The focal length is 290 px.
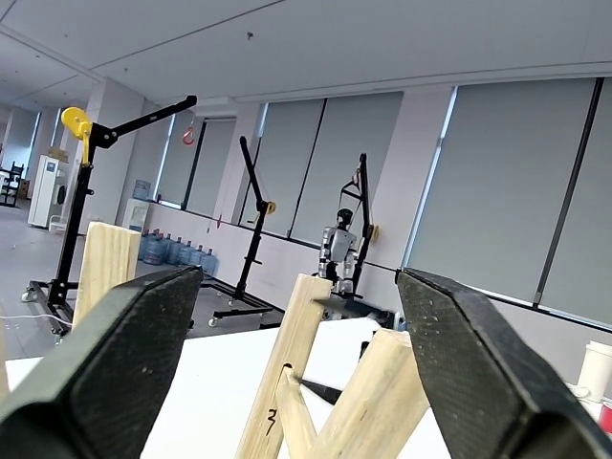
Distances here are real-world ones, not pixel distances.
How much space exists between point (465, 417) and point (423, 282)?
0.109ft

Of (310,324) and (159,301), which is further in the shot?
(310,324)

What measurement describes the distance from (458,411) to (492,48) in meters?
2.628

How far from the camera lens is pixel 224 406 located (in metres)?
0.419

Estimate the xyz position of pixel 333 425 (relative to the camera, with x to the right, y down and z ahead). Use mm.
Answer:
(13, 85, 141)

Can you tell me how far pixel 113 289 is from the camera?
0.228 ft

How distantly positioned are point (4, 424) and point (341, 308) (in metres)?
0.237

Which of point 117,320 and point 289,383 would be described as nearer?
point 117,320

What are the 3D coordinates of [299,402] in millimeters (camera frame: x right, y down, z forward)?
(-5, 112, 216)

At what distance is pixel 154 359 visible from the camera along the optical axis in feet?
0.229

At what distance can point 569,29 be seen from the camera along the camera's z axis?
163.2 cm

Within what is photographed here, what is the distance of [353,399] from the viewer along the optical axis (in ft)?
0.445

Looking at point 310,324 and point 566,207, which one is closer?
point 310,324

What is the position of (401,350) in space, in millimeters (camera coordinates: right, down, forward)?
(41, 43, 126)

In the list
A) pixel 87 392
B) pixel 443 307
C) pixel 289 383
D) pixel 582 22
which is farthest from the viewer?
pixel 582 22

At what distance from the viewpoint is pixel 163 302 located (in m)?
0.074

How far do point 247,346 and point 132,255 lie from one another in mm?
513

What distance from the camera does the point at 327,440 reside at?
5.59 inches

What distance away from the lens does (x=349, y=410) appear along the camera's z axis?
0.136 meters

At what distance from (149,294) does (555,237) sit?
2546 mm

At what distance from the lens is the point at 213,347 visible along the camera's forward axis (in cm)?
58.6

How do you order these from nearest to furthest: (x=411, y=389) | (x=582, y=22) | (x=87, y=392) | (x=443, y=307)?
1. (x=87, y=392)
2. (x=443, y=307)
3. (x=411, y=389)
4. (x=582, y=22)
